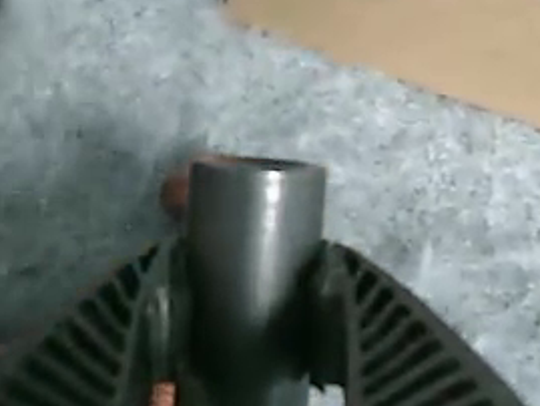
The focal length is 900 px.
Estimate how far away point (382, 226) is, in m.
0.198
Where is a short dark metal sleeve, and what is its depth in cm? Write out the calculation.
Position in the image: (253, 236)
Edges: (187, 293), (307, 303)
Size in pixels = √((307 − 187)² + (303 − 293)²) = 120 px
True size ≈ 1.6 cm
Depth = focal length × true size ÷ size in pixels = 900 × 1.6 ÷ 120 = 12.0 cm
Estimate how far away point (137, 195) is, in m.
0.190
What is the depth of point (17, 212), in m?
0.183
